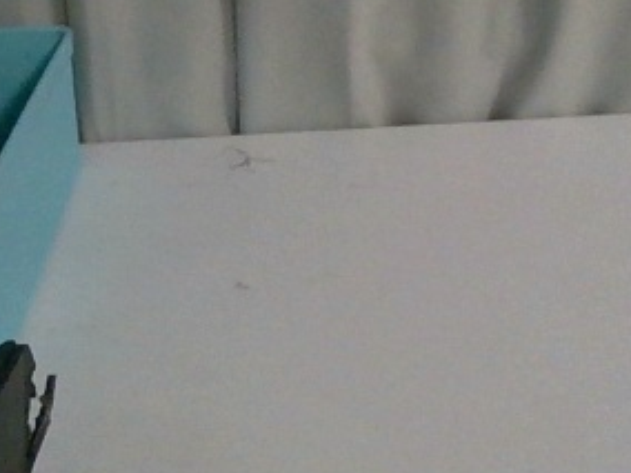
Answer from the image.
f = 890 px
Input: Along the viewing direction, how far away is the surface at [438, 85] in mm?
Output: The depth is 656 millimeters.
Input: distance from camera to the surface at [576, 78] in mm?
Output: Looks like 661 millimeters.
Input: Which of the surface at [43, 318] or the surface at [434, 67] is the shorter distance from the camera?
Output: It's the surface at [43, 318].
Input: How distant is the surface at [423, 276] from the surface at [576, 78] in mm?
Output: I get 233 millimeters.
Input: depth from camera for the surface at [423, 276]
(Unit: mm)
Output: The surface at [423, 276] sits about 530 millimeters away.
